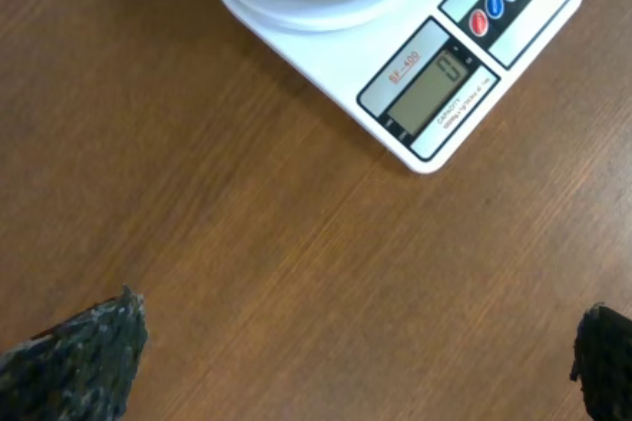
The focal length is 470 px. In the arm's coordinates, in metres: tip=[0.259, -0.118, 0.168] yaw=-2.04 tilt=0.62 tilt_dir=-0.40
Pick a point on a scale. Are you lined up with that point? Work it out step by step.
Scale: at (416, 50)
Spot straight below the gripper: (381, 272)
Error right in the picture ≈ 0.021 m
Error up in the picture ≈ 0.127 m
Picture right, in the arm's axes = (cos(yaw), sin(yaw)) = (cos(-2.04), sin(-2.04)) = (-0.452, -0.892)
Picture up, in the arm's axes = (-sin(yaw), cos(yaw)) = (0.892, -0.452)
Move = error right · picture right + error up · picture up = 0.021 · (-0.452, -0.892) + 0.127 · (0.892, -0.452) = (0.104, -0.076) m
Target = tip + move = (0.259, -0.118) + (0.104, -0.076) = (0.363, -0.194) m
Length of the move = √(0.104² + (-0.076)²) = 0.129 m
Lined up (within 0.02 m)? 0.129 ≥ 0.02, so no
